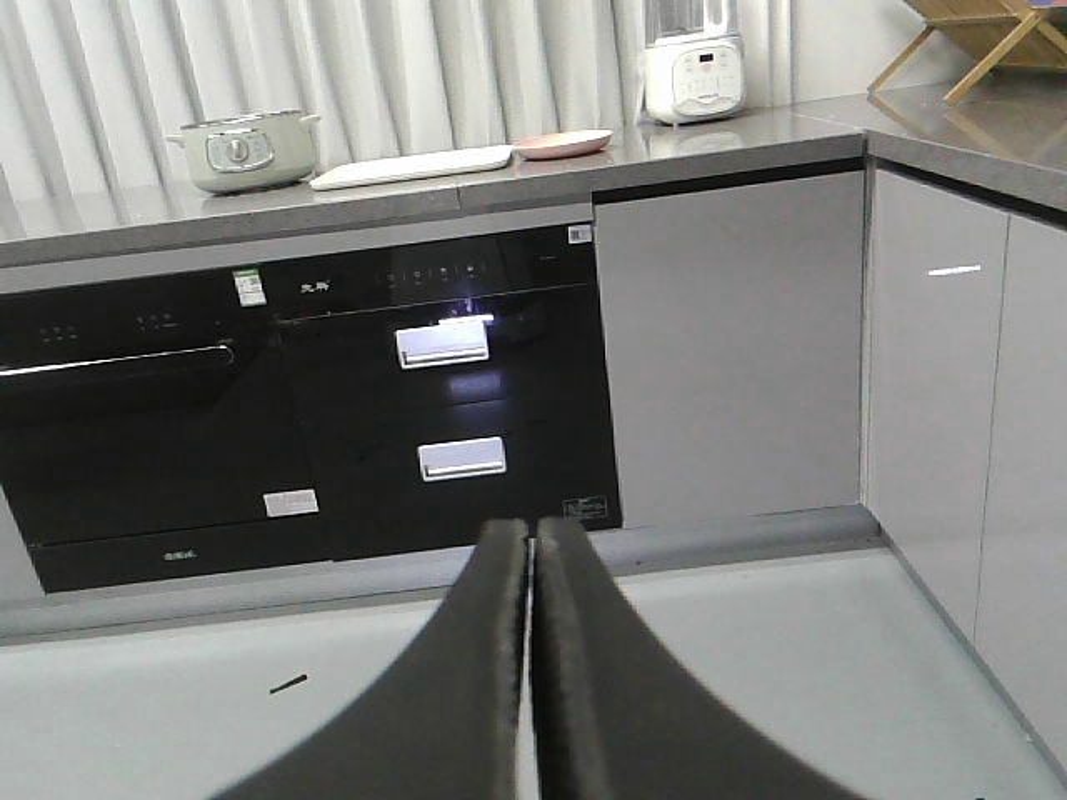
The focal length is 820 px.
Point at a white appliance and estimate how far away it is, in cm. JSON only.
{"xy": [694, 54], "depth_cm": 173.2}
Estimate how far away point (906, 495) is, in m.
1.445
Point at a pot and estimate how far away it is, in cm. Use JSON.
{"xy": [254, 150], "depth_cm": 158.8}
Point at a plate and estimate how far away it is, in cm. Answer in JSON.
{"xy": [572, 142], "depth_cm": 162.6}
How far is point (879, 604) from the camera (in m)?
1.518
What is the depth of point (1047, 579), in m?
1.030
